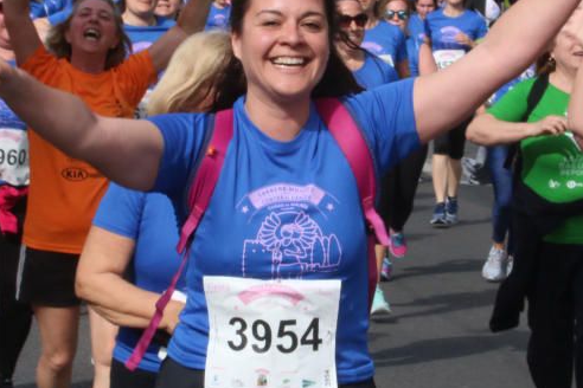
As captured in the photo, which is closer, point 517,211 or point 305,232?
point 305,232

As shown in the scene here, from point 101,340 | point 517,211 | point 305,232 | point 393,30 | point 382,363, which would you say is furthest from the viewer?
point 393,30

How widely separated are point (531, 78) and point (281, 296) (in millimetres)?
4034

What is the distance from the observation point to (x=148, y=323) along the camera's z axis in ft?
15.4

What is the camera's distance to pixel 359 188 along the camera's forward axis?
3.77 meters

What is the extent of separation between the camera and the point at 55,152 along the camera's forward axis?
21.3ft

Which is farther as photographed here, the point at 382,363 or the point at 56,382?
the point at 382,363

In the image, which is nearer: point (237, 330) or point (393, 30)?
point (237, 330)

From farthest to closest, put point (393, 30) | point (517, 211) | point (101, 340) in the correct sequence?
point (393, 30), point (517, 211), point (101, 340)

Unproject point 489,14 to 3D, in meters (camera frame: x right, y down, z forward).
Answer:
(2.31, -2.09, 22.67)

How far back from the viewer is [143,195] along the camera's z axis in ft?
16.3

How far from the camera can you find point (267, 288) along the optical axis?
12.1 ft

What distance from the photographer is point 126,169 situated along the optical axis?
367 cm

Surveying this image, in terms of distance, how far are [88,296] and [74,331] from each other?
1.76 m

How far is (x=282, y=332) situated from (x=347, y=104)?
1.62ft

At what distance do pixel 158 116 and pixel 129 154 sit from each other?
23 centimetres

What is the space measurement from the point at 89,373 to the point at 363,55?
2.13m

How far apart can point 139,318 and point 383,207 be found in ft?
18.4

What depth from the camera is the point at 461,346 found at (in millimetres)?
9544

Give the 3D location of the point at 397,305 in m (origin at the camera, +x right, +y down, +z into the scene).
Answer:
(0.58, 0.61, 10.68)

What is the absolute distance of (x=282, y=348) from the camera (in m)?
3.70

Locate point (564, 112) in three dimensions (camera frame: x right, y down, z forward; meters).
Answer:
(1.02, -0.30, 7.32)

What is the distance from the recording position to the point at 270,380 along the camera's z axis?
3.71 m
